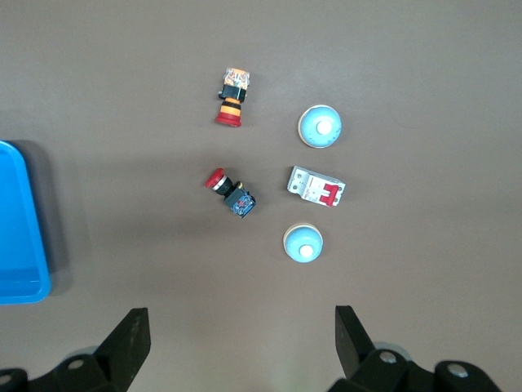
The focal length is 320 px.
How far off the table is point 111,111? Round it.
approximately 0.00 metres
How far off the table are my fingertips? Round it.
approximately 0.35 metres
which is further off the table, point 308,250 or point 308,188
point 308,188
